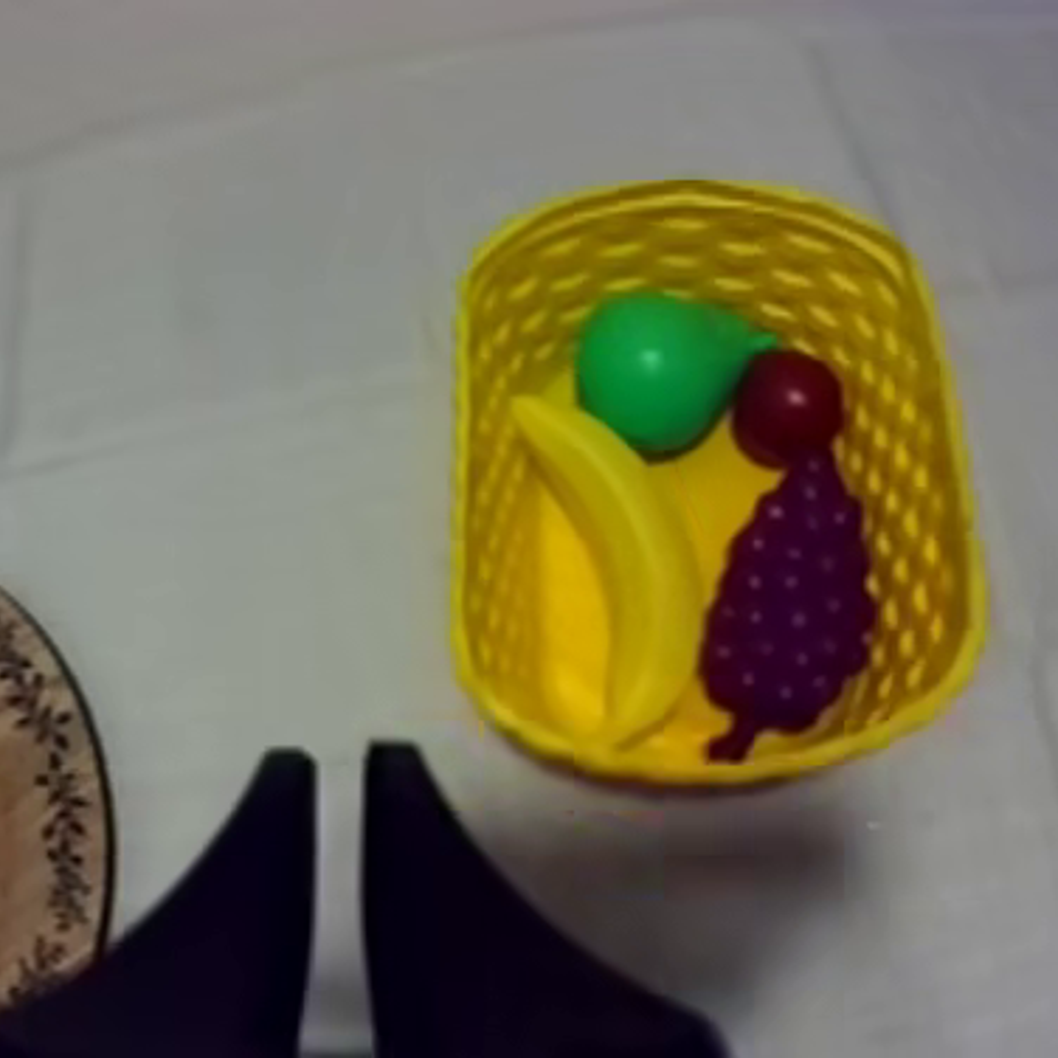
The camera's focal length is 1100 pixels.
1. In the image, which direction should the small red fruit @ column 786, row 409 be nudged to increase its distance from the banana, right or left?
right
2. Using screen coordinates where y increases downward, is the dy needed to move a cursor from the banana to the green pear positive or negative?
negative
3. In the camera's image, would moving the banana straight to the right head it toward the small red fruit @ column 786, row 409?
yes
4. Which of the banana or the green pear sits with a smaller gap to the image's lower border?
the banana
